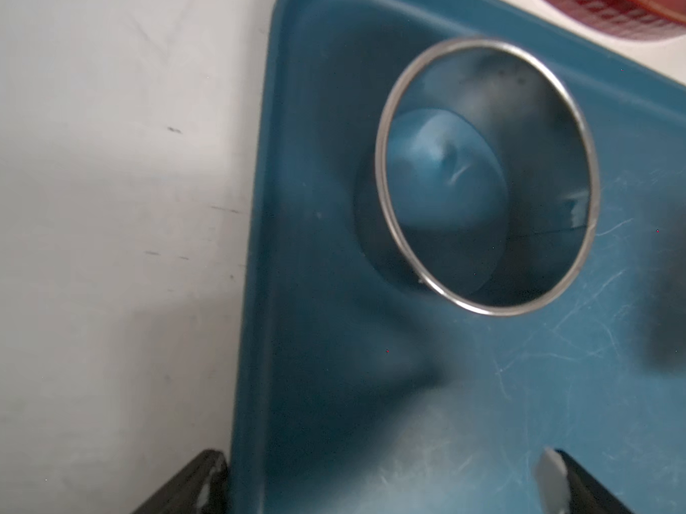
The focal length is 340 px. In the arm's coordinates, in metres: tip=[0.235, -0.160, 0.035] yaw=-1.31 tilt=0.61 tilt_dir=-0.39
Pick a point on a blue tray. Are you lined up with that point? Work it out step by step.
Blue tray: pixel (404, 402)
Where the gripper would land, going straight down: (362, 430)
Offset right in the image ≈ 0.015 m
Offset up in the image ≈ 0.006 m
Image right, in the arm's axes = (cos(yaw), sin(yaw)) = (cos(-1.31), sin(-1.31)) = (0.258, -0.966)
Image up, in the arm's axes = (-sin(yaw), cos(yaw)) = (0.966, 0.258)
Move = offset right × image right + offset up × image up = 0.015 × (0.258, -0.966) + 0.006 × (0.966, 0.258) = (0.010, -0.013) m
Target = tip + move = (0.235, -0.160) + (0.010, -0.013) = (0.245, -0.173) m
Distance to move = √(0.010² + (-0.013)²) = 0.016 m
Lined up (within 0.02 m)? 0.016 < 0.02, so yes
